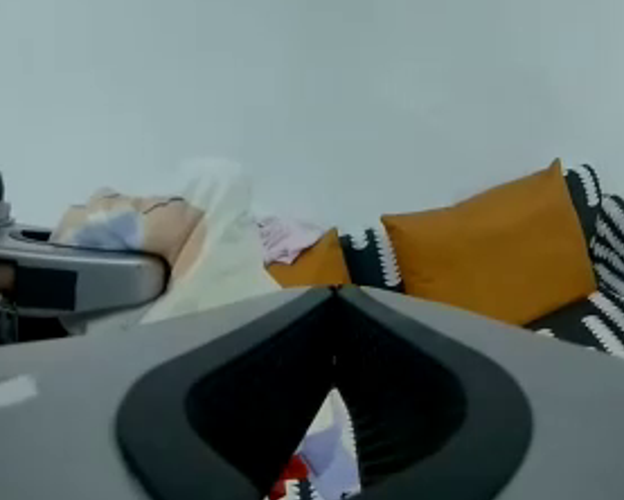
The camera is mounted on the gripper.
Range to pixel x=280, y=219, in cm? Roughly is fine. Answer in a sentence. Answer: It's roughly 95 cm from the lens.
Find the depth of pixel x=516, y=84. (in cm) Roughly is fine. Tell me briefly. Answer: Estimated at 83 cm.
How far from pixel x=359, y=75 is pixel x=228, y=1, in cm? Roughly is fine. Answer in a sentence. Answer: My estimate is 42 cm.
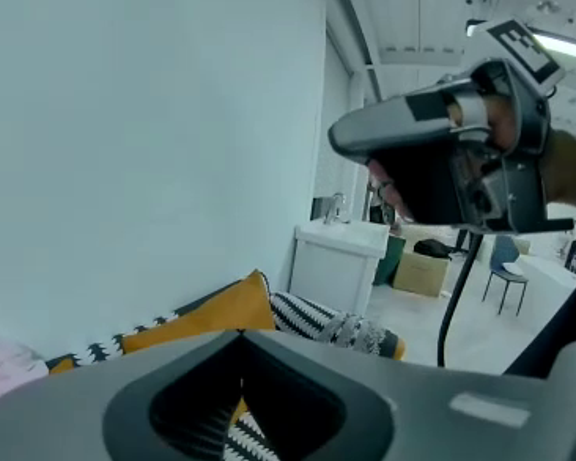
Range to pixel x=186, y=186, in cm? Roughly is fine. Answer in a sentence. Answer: It's roughly 61 cm from the lens.
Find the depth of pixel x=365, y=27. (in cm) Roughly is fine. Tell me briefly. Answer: Estimated at 181 cm.
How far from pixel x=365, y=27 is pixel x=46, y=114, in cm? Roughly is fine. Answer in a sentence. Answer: My estimate is 258 cm.
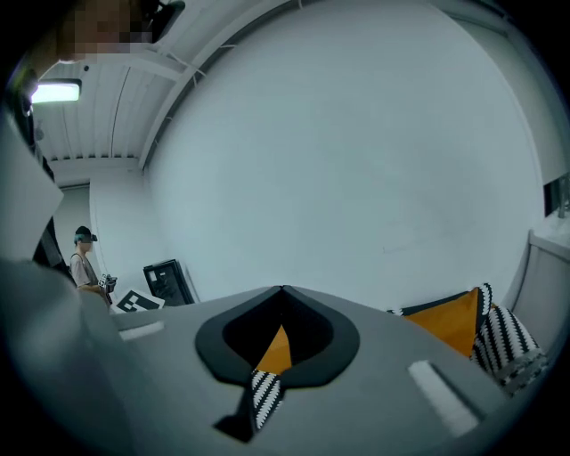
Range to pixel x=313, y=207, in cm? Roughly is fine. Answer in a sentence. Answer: It's roughly 56 cm from the lens.
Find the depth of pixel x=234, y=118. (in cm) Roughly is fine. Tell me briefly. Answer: Estimated at 68 cm.
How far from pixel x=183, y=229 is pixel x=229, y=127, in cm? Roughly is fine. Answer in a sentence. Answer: My estimate is 99 cm.
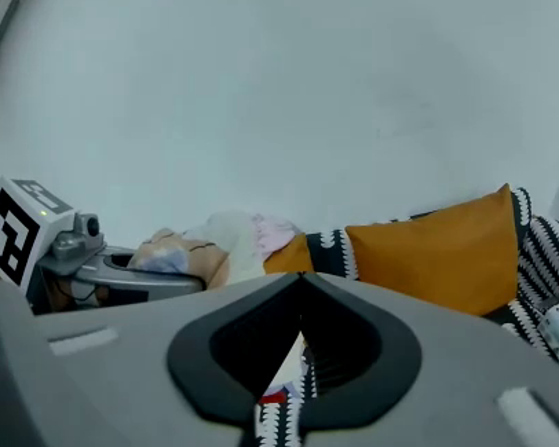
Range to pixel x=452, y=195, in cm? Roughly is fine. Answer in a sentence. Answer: It's roughly 60 cm from the lens.
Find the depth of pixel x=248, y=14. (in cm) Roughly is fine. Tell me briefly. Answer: Estimated at 42 cm.
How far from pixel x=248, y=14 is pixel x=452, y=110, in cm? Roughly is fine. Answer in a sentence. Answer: My estimate is 71 cm.
